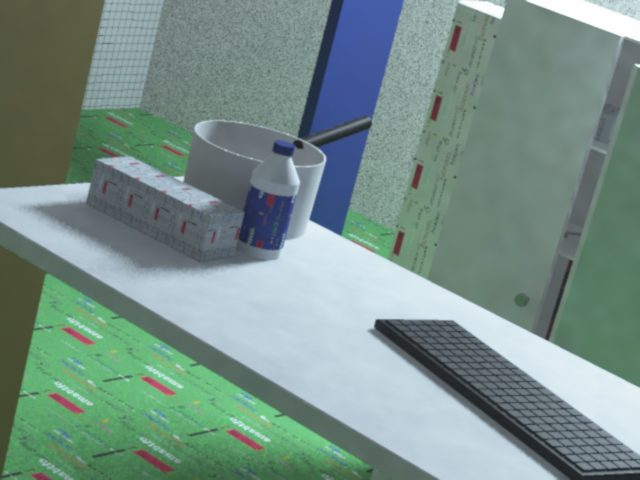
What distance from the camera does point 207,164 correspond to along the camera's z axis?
103.87 inches

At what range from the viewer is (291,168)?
2545mm

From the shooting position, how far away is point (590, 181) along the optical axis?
3724 millimetres

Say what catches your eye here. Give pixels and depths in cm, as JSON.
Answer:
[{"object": "bottle", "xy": [269, 204], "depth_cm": 253.9}]

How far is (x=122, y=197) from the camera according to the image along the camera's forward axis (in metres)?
2.558

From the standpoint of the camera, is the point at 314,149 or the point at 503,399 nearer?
the point at 503,399

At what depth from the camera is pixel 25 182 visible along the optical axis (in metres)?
3.091

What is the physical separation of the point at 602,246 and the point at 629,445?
103.5cm

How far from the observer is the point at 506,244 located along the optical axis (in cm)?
359.7

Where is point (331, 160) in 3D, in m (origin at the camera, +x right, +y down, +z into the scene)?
(0.030, -0.211, 4.854)

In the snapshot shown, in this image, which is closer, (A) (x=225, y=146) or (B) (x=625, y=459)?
(B) (x=625, y=459)

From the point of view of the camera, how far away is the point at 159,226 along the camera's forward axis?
252.1 cm

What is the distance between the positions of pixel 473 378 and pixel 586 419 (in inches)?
5.81

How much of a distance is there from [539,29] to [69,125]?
95.7 centimetres

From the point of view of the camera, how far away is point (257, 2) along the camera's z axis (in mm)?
6034

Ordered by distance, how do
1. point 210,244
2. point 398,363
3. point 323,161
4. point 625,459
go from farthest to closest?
point 323,161, point 210,244, point 398,363, point 625,459

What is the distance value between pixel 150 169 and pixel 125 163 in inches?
1.43

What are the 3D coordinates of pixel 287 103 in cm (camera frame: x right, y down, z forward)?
(-10.6, -44.6, 598.8)
